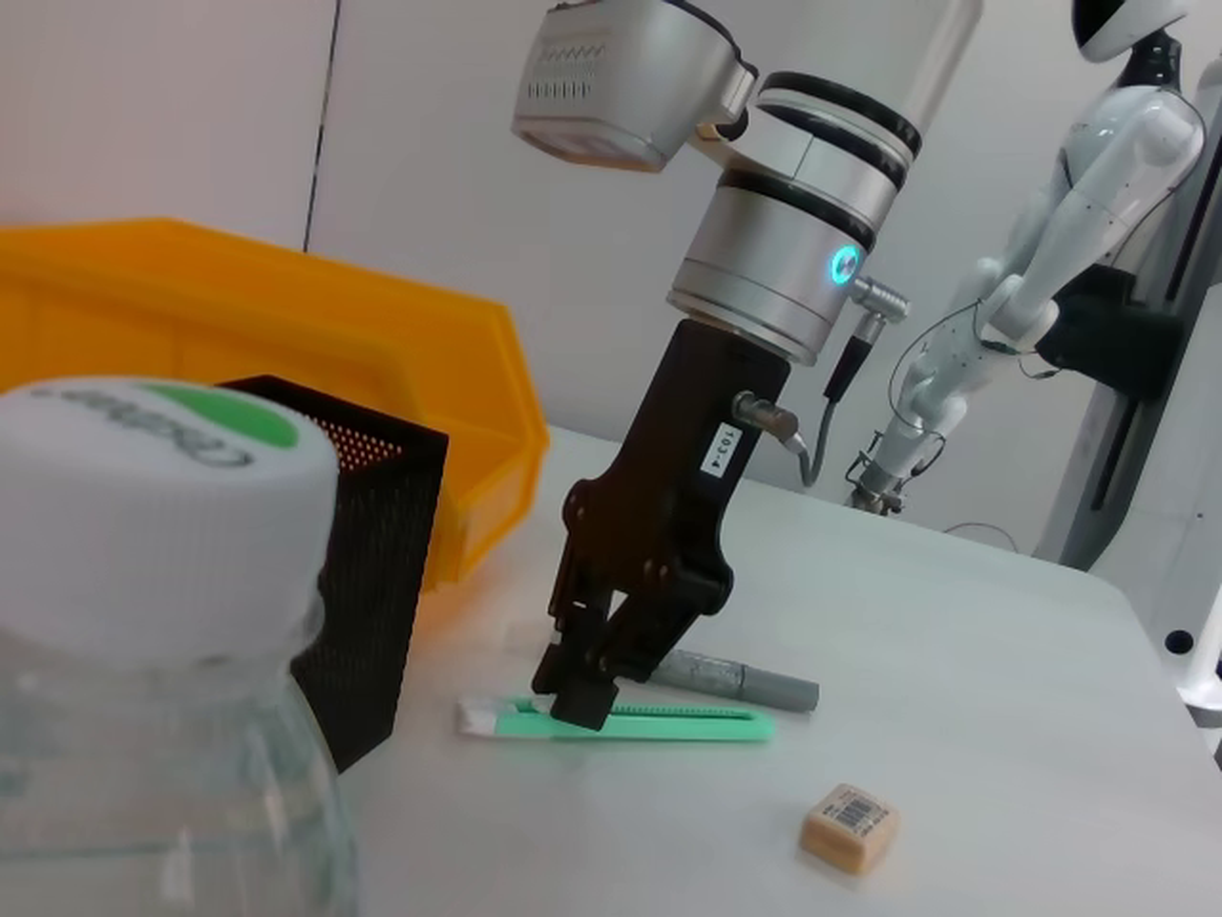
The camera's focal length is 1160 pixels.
### Between saying the yellow bin at column 142, row 297 is on the photo's right and saying it is on the photo's left, which is the mistake, the second or the first?
The first

### For the shortest reach from an image edge to the eraser, should the arm enter from the right or left edge?
Right

